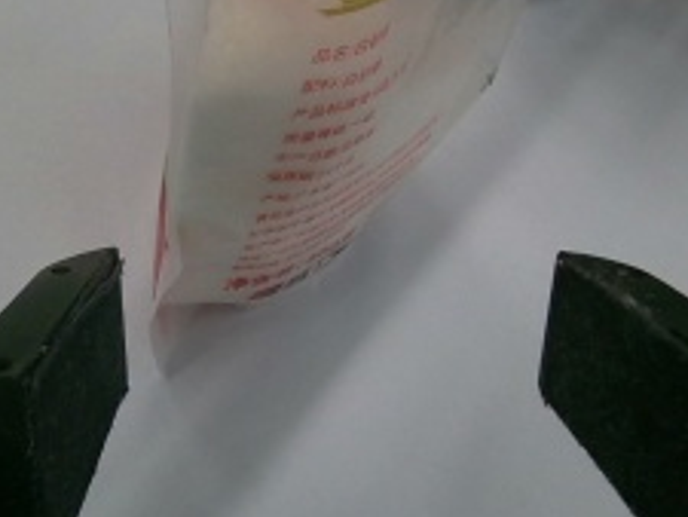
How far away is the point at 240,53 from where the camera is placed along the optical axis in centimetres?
9.1

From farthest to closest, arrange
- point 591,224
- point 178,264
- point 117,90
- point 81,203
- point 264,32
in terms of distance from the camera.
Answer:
point 591,224 > point 117,90 > point 81,203 > point 178,264 > point 264,32

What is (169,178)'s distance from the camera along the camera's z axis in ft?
0.386

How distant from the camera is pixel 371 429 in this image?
18.2 centimetres

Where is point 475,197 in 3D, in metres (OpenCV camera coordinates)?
(0.044, -0.021, 0.232)

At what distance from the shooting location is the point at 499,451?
19.1cm

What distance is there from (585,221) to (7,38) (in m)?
0.205

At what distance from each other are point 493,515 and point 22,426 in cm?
14.6

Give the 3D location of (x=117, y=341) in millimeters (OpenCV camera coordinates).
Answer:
(-34, 12, 95)

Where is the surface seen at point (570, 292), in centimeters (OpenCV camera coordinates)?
(3.2, 0.5, 10.0)

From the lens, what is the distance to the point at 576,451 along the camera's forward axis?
19.9cm

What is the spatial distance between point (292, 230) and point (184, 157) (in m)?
0.037

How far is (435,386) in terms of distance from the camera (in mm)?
194

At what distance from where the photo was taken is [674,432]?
80mm

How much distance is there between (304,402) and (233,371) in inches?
0.82

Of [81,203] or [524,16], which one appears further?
[524,16]

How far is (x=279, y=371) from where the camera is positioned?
182 millimetres

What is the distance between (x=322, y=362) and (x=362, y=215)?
0.147 ft

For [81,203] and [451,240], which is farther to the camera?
[451,240]

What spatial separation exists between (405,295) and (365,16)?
12.3cm

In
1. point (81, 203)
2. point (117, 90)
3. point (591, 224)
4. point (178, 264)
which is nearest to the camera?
point (178, 264)

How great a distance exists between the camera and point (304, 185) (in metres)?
0.122

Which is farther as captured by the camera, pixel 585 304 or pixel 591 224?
pixel 591 224
